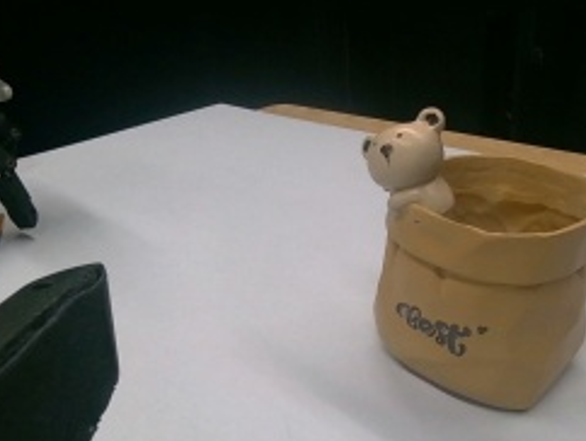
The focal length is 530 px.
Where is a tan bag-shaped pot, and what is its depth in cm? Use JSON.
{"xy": [487, 262], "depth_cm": 17.0}
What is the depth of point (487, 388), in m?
0.194
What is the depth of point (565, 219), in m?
0.206
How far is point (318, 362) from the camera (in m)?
0.233
